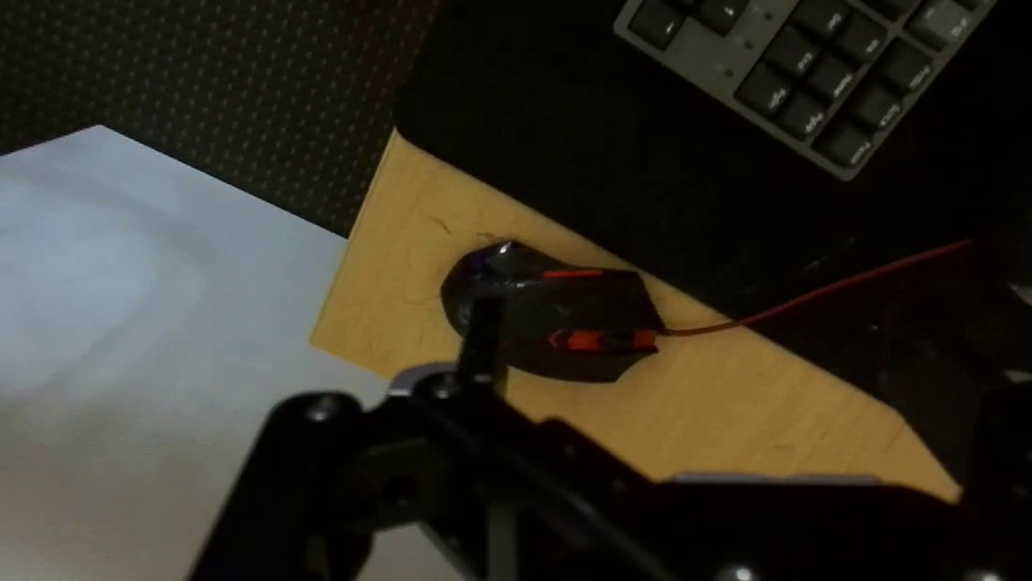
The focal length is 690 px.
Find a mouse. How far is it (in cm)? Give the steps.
Pixel: (583, 324)
Edges: (441, 285), (655, 341)
Size in pixels = √((655 − 441)² + (341 − 285)²) = 221 px
Real size ≈ 11.9 cm
Depth = focal length × real size / size in pixels = 690 × 11.9 / 221 = 37.2 cm
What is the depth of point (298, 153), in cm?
119.6
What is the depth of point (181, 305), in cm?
88.5
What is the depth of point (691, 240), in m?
0.364
